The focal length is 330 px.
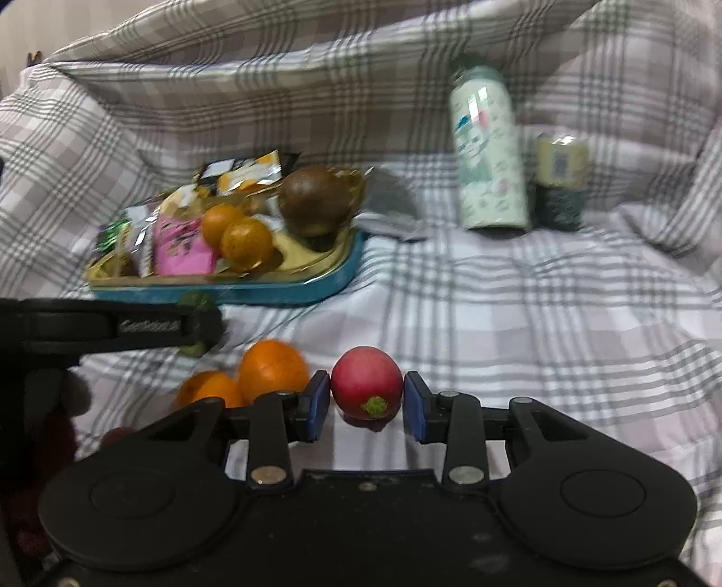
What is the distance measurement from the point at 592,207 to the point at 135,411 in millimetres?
461

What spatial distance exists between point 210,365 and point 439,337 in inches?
5.99

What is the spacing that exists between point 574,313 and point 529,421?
17.3 centimetres

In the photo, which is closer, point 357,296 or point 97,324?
point 97,324

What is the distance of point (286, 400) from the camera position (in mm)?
94

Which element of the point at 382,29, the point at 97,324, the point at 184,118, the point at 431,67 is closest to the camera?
the point at 97,324

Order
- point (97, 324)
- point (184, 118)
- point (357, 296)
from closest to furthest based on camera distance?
point (97, 324) < point (357, 296) < point (184, 118)

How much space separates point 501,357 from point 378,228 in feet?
0.488

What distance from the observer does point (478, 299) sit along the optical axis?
23.3 centimetres

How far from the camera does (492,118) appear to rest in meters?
0.270

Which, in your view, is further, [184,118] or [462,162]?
[184,118]

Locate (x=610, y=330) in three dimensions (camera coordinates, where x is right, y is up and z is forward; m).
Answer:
(0.172, -0.025, 0.196)

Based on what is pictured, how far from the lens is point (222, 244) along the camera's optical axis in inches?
8.91

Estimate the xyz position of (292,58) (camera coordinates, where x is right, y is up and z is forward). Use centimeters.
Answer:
(-8.1, 25.0, 28.4)

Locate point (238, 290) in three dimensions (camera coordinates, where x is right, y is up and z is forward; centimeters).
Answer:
(-9.6, 0.4, 23.6)

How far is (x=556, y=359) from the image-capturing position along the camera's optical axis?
0.187 m

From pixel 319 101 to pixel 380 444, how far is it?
36.4cm

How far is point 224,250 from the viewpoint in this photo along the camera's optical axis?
0.738 feet

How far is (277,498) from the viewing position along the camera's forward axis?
1.99 inches

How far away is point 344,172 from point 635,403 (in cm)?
32.5

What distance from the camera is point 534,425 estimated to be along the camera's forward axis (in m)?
0.073

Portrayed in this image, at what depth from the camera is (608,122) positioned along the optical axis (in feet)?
0.813

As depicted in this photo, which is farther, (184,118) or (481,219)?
(184,118)
